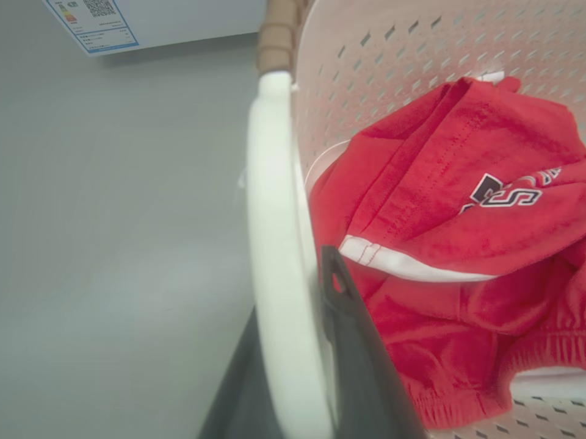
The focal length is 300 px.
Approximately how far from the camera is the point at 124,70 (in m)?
0.264

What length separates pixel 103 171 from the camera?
0.844ft

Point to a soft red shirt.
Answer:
[473, 201]

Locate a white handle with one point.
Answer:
(268, 201)

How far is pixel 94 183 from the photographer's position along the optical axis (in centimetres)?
25.4

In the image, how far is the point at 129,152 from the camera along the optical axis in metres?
0.259

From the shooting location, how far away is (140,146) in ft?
0.847

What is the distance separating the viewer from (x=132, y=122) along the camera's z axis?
10.14 inches
